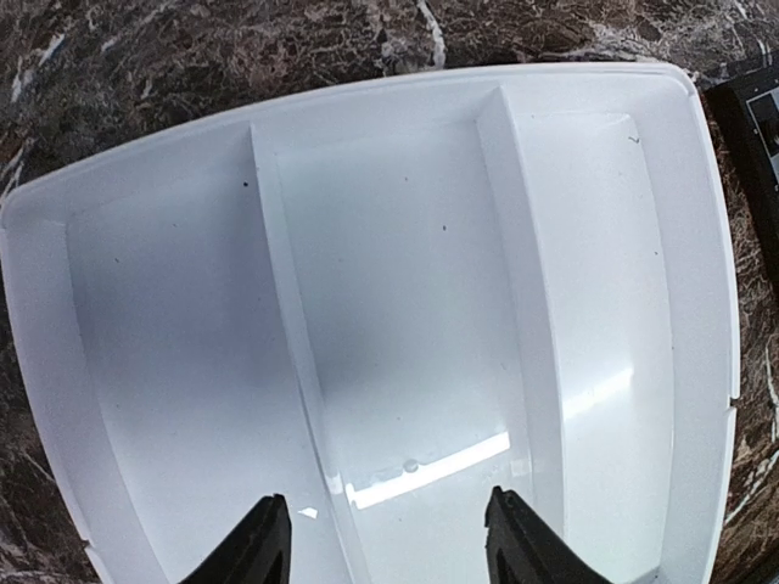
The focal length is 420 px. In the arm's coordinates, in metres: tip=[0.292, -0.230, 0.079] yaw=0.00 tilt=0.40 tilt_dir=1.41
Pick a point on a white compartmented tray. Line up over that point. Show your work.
White compartmented tray: at (377, 301)
Spot straight below the gripper: (376, 431)
Gap right in the image ≈ 0.002 m
Gap up in the image ≈ 0.050 m
Image right, in the arm's axes = (cos(yaw), sin(yaw)) = (cos(0.00), sin(0.00)) = (1.000, 0.000)
Image up, in the arm's axes = (-sin(yaw), cos(yaw)) = (0.000, 1.000)
Move = gap right × image right + gap up × image up = 0.002 × (1.000, 0.000) + 0.050 × (0.000, 1.000) = (0.002, 0.050) m
Goal = tip + move = (0.292, -0.230) + (0.002, 0.050) = (0.294, -0.180) m
Distance to move = √(0.002² + 0.050²) = 0.050 m
Already lined up (within 0.02 m)? 0.050 ≥ 0.02, so no
